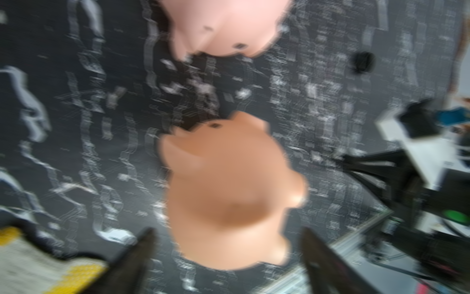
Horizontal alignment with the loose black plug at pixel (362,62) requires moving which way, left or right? Right.
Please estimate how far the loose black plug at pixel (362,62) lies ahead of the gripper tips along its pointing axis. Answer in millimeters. 231 millimetres.
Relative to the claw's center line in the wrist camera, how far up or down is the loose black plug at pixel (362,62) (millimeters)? Up 79 millimetres.
